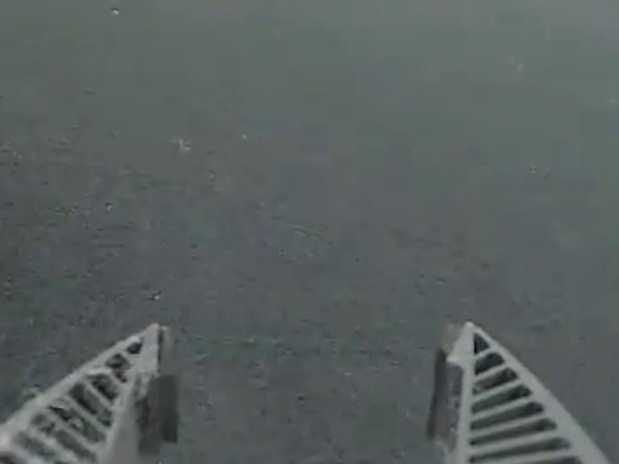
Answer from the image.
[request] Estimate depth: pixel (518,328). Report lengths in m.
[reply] Roughly 0.255 m.
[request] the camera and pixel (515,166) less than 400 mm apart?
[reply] yes
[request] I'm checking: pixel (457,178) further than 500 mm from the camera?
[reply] no
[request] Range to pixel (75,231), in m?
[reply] About 0.254 m.
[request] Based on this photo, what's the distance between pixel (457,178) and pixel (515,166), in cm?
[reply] Just about 2.5 cm.
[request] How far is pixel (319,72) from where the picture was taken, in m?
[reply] Estimated at 0.333 m.
